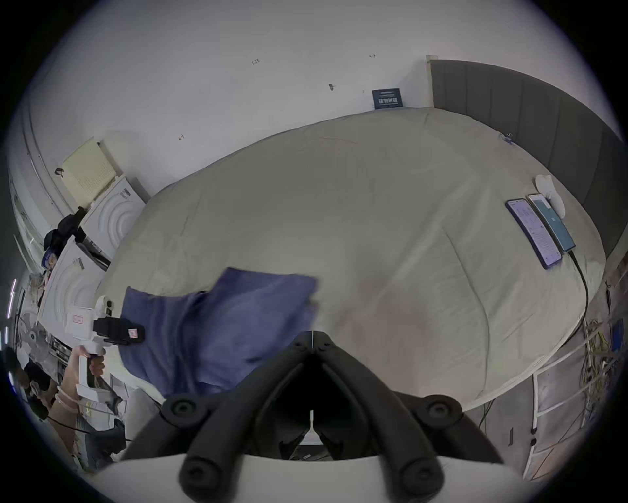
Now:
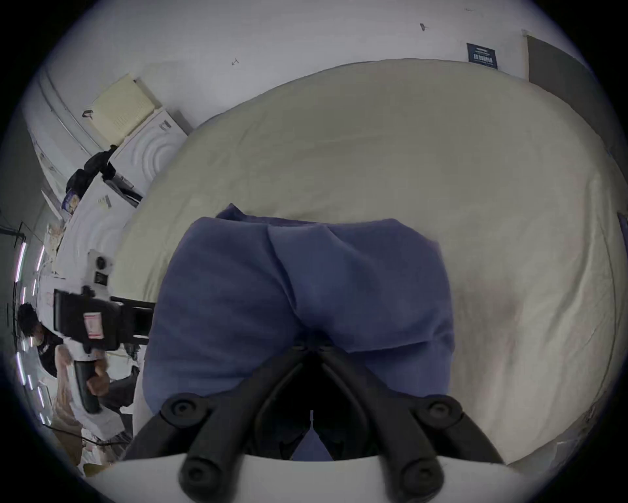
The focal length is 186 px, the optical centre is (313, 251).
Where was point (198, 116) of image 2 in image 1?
[154, 184]
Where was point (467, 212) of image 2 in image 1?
[281, 272]
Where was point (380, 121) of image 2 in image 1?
[258, 216]
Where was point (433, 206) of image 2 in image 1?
[265, 273]
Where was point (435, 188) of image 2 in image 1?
[269, 262]
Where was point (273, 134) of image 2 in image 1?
[203, 226]
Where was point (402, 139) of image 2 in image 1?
[264, 230]
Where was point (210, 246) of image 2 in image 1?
[170, 302]
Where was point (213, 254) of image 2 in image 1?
[172, 306]
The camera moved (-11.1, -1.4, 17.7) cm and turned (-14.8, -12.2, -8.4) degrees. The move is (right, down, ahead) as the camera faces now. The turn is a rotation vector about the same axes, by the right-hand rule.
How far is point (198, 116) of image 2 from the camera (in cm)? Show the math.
Match in image 1: (154, 184)
Lens distortion: too large to triangulate
Depth by eye ≈ 95.1 cm
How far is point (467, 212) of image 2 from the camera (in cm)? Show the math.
Match in image 1: (281, 272)
Lens distortion: too large to triangulate
Depth by eye ≈ 11.5 cm
